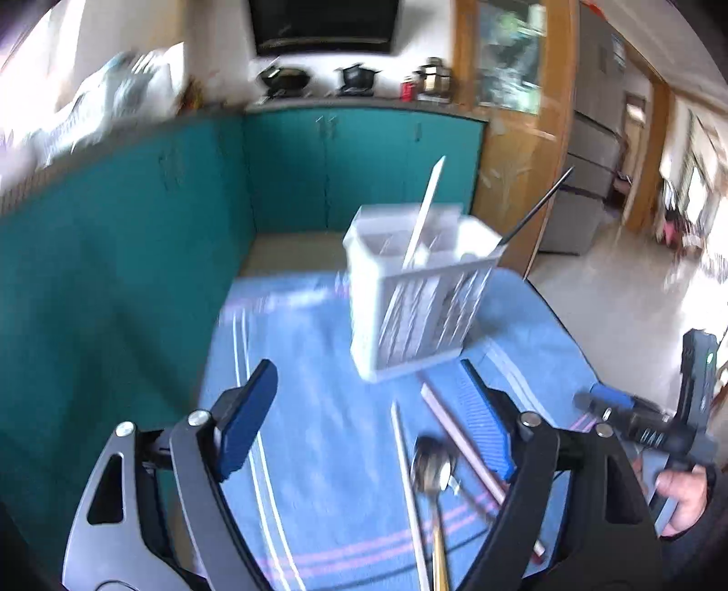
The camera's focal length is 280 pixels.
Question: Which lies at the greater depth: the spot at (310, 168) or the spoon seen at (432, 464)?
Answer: The spot at (310, 168).

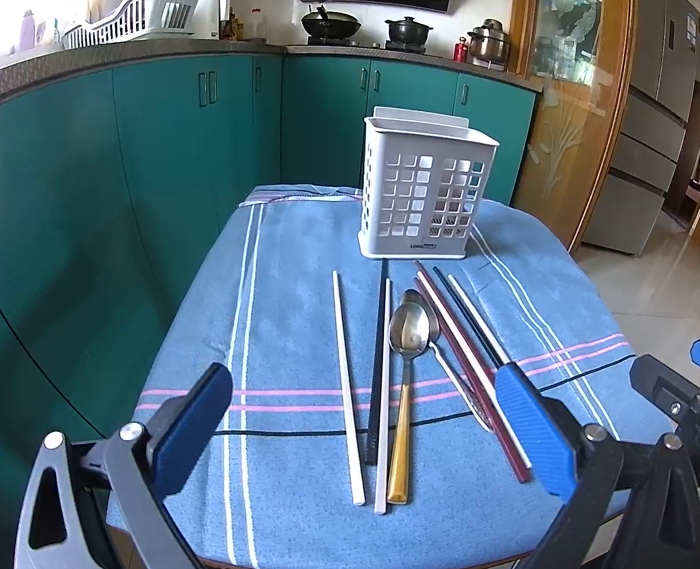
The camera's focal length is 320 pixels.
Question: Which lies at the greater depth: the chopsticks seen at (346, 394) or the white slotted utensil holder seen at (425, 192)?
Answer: The white slotted utensil holder.

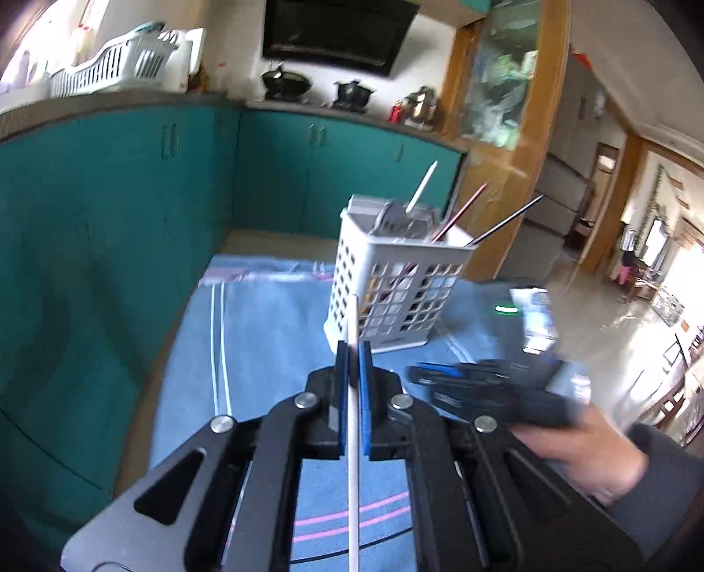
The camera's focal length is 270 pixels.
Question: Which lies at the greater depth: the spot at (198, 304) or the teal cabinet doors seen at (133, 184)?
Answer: The teal cabinet doors seen at (133, 184).

